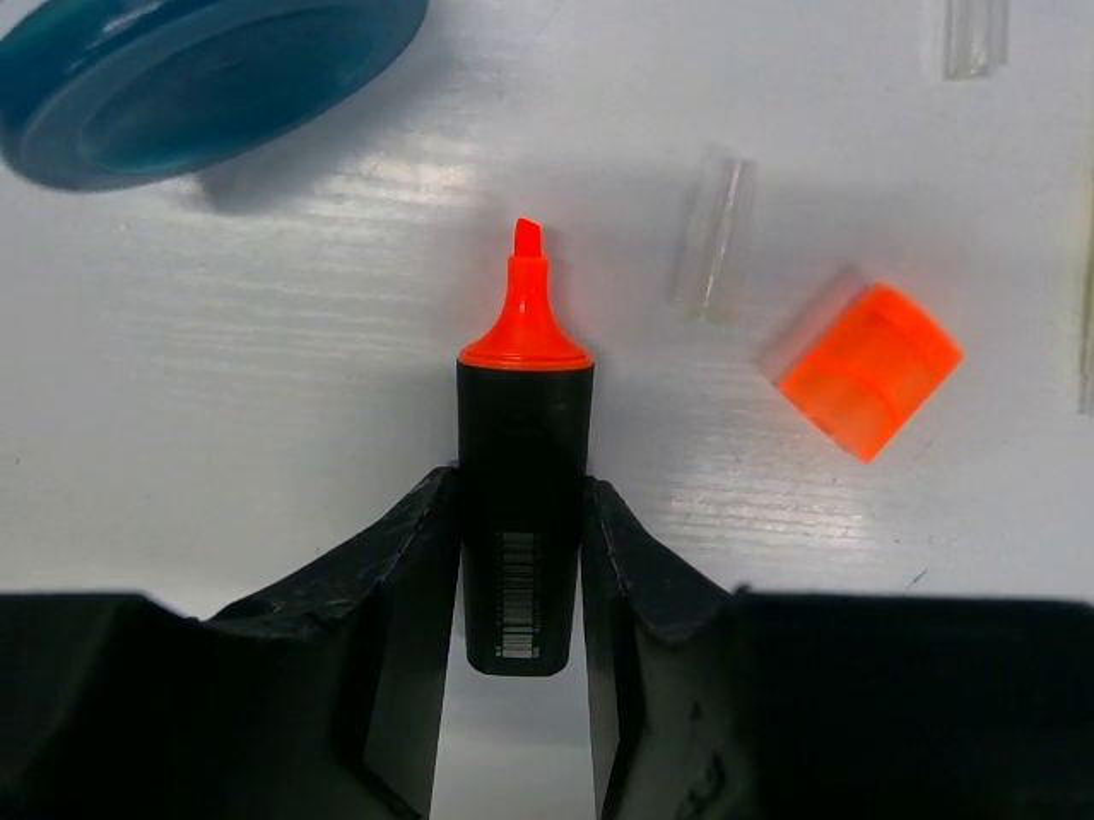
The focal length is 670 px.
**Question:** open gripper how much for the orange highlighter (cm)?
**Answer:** 3

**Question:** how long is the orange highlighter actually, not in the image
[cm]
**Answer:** 10

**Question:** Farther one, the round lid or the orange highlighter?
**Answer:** orange highlighter

